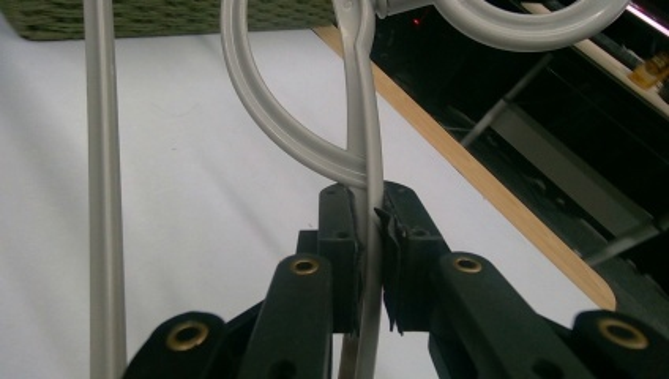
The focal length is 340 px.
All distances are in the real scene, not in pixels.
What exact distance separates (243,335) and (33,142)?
0.249 m

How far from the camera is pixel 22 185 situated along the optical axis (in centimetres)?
20.6

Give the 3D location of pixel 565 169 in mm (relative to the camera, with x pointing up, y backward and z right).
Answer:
(86, -1508, 1026)

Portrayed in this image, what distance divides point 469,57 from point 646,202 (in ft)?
3.103

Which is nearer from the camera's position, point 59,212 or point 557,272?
point 59,212

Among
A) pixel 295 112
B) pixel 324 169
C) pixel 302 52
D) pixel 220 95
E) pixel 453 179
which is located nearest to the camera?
pixel 324 169

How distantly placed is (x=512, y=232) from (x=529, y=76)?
1322 mm

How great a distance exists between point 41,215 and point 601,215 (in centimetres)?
184.2

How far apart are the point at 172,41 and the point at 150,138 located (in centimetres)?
14.1

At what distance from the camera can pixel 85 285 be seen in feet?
0.616

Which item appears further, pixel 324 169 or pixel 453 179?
pixel 453 179

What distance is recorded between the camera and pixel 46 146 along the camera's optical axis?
0.226m

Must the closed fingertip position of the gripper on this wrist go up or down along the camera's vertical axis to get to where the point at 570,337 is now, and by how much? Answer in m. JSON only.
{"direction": "down", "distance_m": 0.018}

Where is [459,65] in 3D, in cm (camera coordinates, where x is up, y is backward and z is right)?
(60.0, -165.8, 61.1)

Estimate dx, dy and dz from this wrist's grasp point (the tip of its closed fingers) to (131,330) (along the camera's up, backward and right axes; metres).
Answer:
(-0.070, -0.072, -0.118)

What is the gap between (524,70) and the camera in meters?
1.463

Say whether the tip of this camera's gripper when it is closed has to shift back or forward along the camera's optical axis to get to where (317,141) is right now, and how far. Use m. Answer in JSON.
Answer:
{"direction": "back", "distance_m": 0.022}

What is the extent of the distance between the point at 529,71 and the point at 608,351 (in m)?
1.687

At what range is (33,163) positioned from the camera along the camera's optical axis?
0.709 ft

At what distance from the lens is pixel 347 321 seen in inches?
3.04

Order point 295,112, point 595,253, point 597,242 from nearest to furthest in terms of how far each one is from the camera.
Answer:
point 295,112 → point 595,253 → point 597,242

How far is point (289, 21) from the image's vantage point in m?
0.454

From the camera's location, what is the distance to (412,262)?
0.075 meters

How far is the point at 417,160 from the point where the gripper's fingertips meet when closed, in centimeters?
30.6

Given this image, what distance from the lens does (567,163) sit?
149.7cm

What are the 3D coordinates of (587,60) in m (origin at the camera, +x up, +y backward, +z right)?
(0.338, -0.896, 0.669)
